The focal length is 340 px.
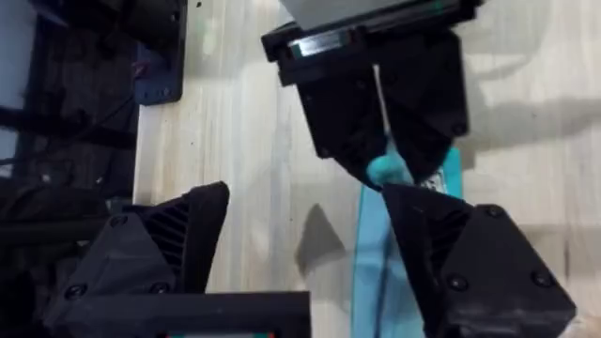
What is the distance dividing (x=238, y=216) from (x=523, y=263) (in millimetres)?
293

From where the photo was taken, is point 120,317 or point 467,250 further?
point 467,250

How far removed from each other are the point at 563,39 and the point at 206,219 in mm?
295

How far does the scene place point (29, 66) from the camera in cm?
202.5

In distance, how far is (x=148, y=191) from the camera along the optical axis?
425mm

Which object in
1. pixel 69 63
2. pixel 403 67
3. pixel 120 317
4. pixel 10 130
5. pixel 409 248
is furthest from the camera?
pixel 69 63

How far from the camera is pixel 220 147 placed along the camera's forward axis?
388 millimetres

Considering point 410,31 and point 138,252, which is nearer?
point 138,252

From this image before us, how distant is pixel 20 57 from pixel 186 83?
2234 millimetres

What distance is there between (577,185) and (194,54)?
40.1 cm

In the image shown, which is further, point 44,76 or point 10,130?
point 44,76

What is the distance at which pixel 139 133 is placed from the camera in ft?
1.447

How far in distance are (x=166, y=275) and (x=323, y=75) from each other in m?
0.113

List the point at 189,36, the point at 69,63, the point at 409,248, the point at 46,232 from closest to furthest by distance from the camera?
the point at 409,248 < the point at 46,232 < the point at 189,36 < the point at 69,63

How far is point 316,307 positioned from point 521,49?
0.934ft

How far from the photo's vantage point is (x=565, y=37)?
26.6 centimetres

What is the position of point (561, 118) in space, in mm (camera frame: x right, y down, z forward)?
(195, -35, 261)

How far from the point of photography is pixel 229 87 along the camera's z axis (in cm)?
39.1

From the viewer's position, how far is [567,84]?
10.30 inches

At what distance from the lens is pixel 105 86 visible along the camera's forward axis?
181.7cm

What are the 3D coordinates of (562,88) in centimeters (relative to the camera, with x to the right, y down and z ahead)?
(19.8, -5.8, 26.3)

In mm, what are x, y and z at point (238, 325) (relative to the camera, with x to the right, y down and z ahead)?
(-17, 43, 91)

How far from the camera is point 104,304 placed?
0.324 feet
